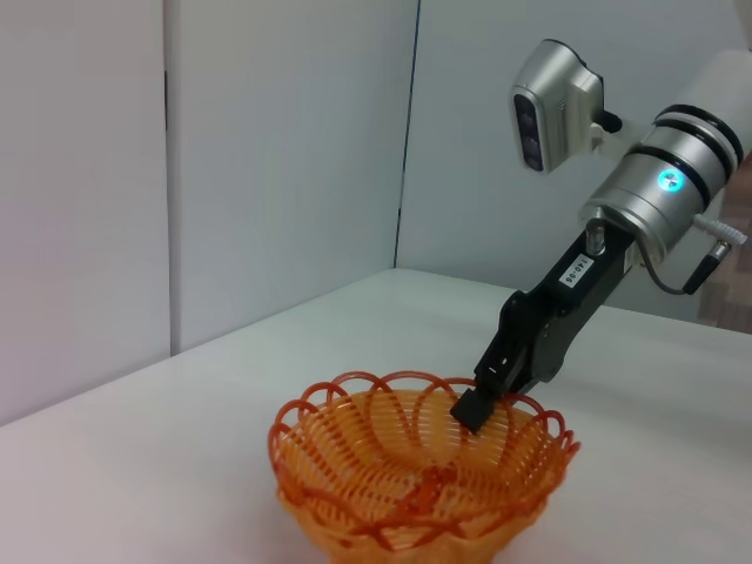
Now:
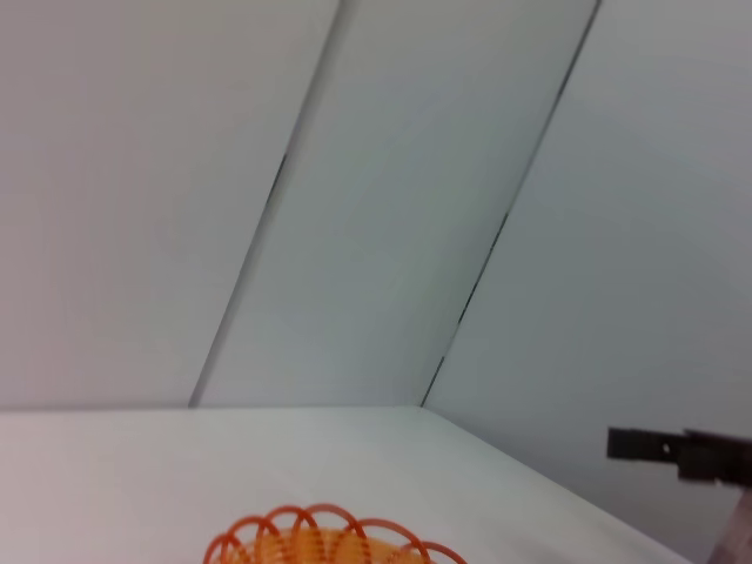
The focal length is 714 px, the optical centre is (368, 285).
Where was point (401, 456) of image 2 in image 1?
[389, 322]
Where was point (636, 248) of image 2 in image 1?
[549, 40]
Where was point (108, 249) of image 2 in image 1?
[25, 237]
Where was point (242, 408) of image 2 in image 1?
[224, 333]
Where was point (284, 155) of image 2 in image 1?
[164, 73]
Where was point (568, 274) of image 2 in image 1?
[491, 89]
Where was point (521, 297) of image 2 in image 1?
[453, 128]
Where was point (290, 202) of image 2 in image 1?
[190, 119]
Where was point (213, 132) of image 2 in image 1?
[79, 77]
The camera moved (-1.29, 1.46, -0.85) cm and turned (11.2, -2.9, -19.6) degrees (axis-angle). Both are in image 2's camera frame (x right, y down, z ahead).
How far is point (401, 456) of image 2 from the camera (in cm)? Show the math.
In image 1: (389, 322)
Lens distortion: small
With the camera's turn undone = (389, 322) rotated by (-11.2, 2.9, 19.6) degrees = (388, 474)
Shift in y = 474 - 456 = 18 px
Pixels from centre = 474 - 285 = 189 px
Depth = (focal length * move down - pixels from centre * move ahead) / shift = (714 * 1.46 - 189 * (-0.85)) / 18 = (1042.44 - (-160.65)) / 18 = 1203.09 / 18 = 66.8 cm
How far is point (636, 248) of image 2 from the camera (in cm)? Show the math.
In image 1: (549, 40)
Lens distortion: small
With the camera's turn undone = (549, 40) rotated by (-11.2, 2.9, 19.6) degrees = (627, 261)
Shift in y = 261 - 248 = 13 px
Pixels from centre = 261 - 285 = -24 px
Depth = (focal length * move down - pixels from centre * move ahead) / shift = (714 * 1.46 - (-24) * (-0.85)) / 13 = (1042.44 - 20.4) / 13 = 1022.04 / 13 = 78.6 cm
